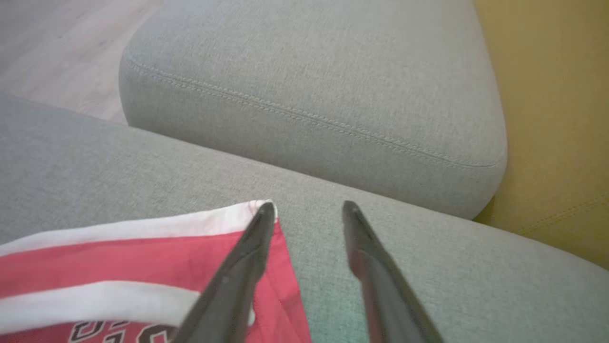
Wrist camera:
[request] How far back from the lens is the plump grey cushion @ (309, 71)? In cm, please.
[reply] In camera coordinates, the plump grey cushion @ (309, 71) has a depth of 28.9 centimeters.
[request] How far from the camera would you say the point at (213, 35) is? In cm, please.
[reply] From where the picture was taken, the point at (213, 35) is about 30.5 centimeters away.
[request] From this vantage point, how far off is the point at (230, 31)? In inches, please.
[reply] The point at (230, 31) lies at roughly 12.2 inches from the camera.
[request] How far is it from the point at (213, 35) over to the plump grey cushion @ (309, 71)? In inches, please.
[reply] The segment joining the point at (213, 35) and the plump grey cushion @ (309, 71) has a length of 5.5 inches.
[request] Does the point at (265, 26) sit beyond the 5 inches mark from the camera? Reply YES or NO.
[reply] YES
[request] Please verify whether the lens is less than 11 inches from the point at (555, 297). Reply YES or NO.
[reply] YES
